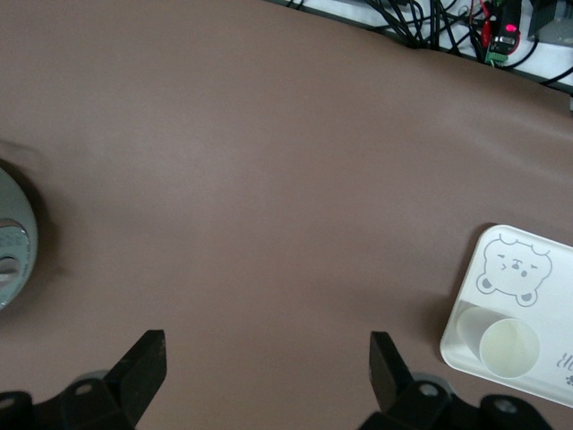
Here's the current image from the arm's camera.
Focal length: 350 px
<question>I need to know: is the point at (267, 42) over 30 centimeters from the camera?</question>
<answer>Yes.</answer>
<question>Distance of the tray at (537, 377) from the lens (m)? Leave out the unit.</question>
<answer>0.504</answer>
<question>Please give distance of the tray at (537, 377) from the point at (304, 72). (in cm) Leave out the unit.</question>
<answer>55.8</answer>
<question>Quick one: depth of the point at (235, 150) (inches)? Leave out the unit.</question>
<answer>19.6</answer>
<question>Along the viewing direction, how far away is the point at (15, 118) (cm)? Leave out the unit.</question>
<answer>49.7</answer>
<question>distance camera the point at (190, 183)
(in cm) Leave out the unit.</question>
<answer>50.0</answer>
